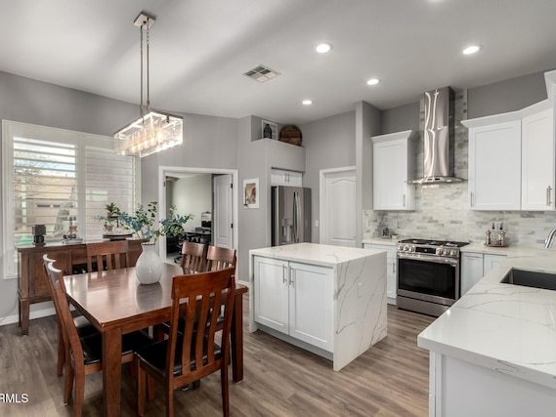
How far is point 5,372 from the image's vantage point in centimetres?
237

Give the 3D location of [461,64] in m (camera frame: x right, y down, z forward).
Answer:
(2.01, -1.57, 3.33)

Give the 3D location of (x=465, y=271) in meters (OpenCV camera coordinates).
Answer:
(2.18, 0.74, 3.54)

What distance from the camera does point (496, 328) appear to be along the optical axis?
3.58 ft

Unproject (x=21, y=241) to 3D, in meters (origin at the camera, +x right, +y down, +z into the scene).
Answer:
(-2.98, 0.39, 3.44)

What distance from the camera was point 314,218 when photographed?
5433 millimetres

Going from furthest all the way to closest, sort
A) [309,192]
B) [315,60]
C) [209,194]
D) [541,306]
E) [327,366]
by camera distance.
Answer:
[209,194] > [309,192] > [315,60] > [327,366] > [541,306]

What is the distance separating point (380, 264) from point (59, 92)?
14.1 feet

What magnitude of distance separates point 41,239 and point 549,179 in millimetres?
5480

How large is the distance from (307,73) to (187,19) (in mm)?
1519

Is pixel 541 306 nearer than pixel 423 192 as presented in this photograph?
Yes

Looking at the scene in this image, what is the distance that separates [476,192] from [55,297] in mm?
4334

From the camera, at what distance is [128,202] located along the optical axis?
4248mm

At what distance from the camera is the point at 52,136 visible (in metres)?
3.63

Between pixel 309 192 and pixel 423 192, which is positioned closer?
pixel 423 192

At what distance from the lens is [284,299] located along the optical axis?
286 cm

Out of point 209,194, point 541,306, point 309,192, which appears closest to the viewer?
point 541,306

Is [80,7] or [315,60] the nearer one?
[80,7]

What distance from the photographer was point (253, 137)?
201 inches

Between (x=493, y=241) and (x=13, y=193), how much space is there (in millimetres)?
5714

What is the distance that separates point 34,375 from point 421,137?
5126mm

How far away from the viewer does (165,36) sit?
2678mm

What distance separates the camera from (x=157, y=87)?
3804 millimetres
